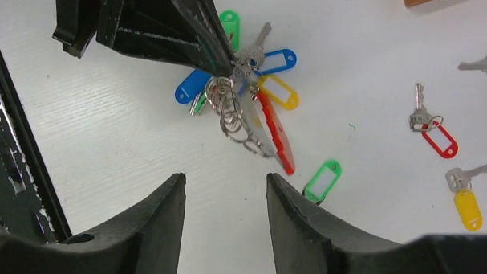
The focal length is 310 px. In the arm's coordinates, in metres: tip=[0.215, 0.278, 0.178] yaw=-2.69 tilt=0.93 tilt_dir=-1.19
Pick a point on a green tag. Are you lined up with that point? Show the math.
Green tag: pixel (229, 19)
Where the gripper would land if lowered vertically: (212, 166)
Offset right in the picture ≈ 0.016 m
Offset up in the picture ≈ 0.150 m
Picture right, in the arm's axes = (cos(yaw), sin(yaw)) = (cos(-2.69), sin(-2.69)) = (-0.900, -0.436)
Picture up, in the arm's axes = (-sin(yaw), cos(yaw)) = (0.436, -0.900)
Move = offset right × picture right + offset up × picture up = 0.016 × (-0.900, -0.436) + 0.150 × (0.436, -0.900) = (0.051, -0.142) m
Goal = tip + move = (0.215, 0.278) + (0.051, -0.142) = (0.266, 0.136) m
Distance to move = √(0.051² + (-0.142)²) = 0.151 m
Lined up (within 0.02 m)? 0.151 ≥ 0.02, so no
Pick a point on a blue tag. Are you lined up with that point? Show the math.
Blue tag: pixel (282, 59)
Where the gripper would land if lowered vertically: (212, 166)
Offset right in the picture ≈ 0.072 m
Offset up in the picture ≈ 0.110 m
Picture right, in the arm's axes = (cos(yaw), sin(yaw)) = (cos(-2.69), sin(-2.69)) = (-0.900, -0.436)
Picture up, in the arm's axes = (-sin(yaw), cos(yaw)) = (0.436, -0.900)
Move = offset right × picture right + offset up × picture up = 0.072 × (-0.900, -0.436) + 0.110 × (0.436, -0.900) = (-0.017, -0.130) m
Goal = tip + move = (0.215, 0.278) + (-0.017, -0.130) = (0.198, 0.148) m
Distance to move = √((-0.017)² + (-0.130)²) = 0.131 m
Lined up (within 0.02 m)? 0.131 ≥ 0.02, so no
